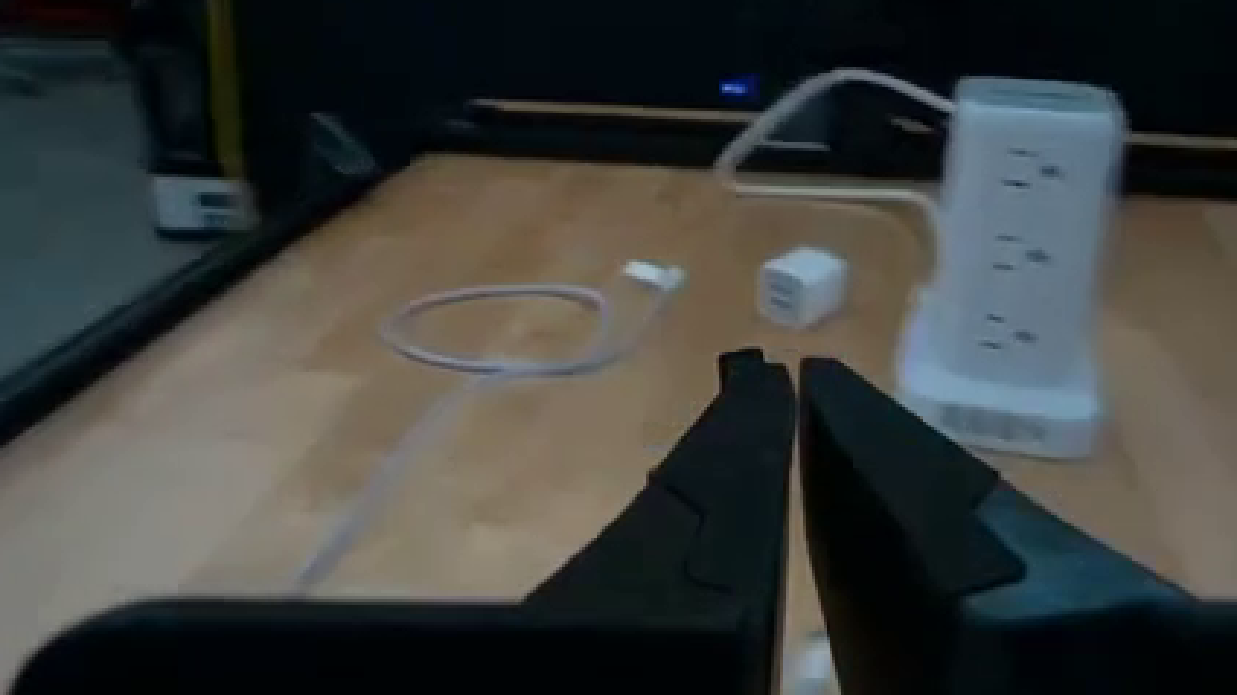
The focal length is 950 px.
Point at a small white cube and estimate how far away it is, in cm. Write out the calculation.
Location: (801, 277)
Opposite edges: (758, 287), (842, 287)
Size in the image = 842 - 758 = 84 px
Physical size ~ 4.8 cm
Distance from the camera = focal length * physical size / size in the image = 950 * 4.8 / 84 = 54.3 cm
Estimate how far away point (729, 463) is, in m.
0.076
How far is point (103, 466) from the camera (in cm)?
38.8
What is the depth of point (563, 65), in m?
1.296
